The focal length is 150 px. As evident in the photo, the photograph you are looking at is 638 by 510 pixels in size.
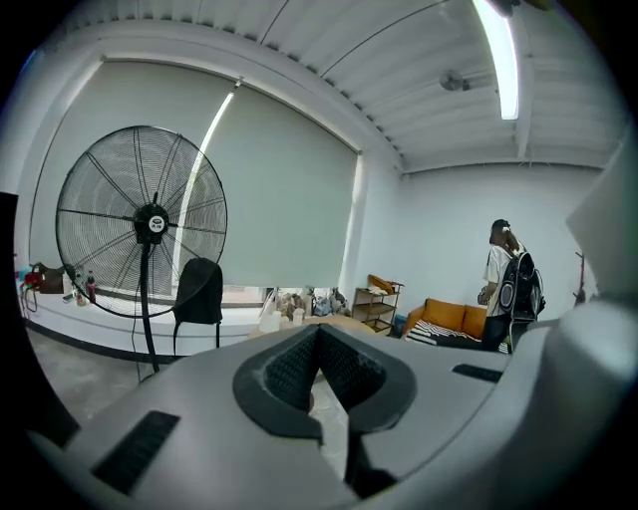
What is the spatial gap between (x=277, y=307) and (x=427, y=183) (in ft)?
9.427

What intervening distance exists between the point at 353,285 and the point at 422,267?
1192mm

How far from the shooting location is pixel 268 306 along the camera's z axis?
107.0 centimetres

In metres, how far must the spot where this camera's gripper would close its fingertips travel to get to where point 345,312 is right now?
1.606

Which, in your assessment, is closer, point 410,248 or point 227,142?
point 227,142

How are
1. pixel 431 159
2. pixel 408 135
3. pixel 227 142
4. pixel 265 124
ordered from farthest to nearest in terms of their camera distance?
pixel 431 159, pixel 408 135, pixel 265 124, pixel 227 142

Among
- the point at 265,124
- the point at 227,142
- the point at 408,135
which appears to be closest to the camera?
the point at 227,142

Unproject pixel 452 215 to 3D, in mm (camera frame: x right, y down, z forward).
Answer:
(2002, -564, 1782)

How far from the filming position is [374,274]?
6.570 feet

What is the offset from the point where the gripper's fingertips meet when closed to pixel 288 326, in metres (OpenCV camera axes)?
(-0.222, 0.481, 0.919)

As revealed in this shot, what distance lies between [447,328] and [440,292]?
552 millimetres

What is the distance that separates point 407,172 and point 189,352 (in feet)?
11.988

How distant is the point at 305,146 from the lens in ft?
4.669

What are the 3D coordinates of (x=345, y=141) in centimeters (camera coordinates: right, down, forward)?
(36.4, -147.6, 171.4)

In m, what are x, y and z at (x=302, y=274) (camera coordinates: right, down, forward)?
(-0.161, 0.222, 1.563)

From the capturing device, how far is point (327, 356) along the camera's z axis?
9.2 centimetres

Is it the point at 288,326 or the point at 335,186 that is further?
the point at 335,186

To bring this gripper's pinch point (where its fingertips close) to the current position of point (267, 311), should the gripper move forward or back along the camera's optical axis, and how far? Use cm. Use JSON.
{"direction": "forward", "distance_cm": 95.7}

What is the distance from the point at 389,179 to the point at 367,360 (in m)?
2.611

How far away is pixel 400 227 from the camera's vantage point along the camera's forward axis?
92.26 inches

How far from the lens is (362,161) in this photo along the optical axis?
189.2 cm

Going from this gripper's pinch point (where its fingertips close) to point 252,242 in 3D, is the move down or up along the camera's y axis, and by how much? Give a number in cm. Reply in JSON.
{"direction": "up", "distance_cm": 14.7}

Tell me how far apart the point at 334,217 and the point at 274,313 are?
1.246 m

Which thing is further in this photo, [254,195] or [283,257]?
[283,257]

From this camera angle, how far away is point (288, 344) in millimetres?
78

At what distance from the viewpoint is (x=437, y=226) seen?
6.335ft

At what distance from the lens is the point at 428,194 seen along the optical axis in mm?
2068
